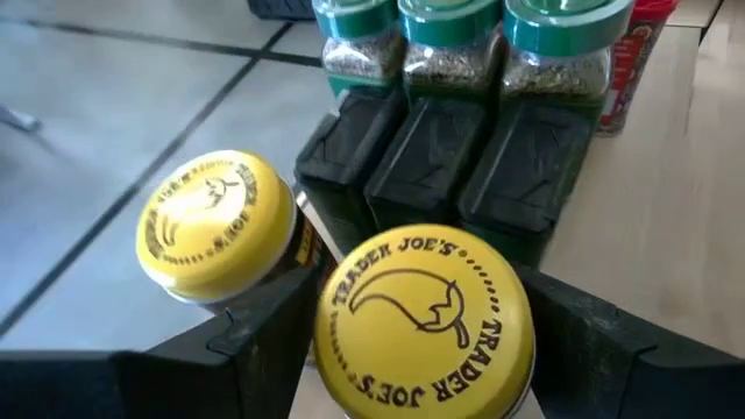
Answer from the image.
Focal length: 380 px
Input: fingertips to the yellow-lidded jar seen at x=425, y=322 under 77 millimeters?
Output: Yes.
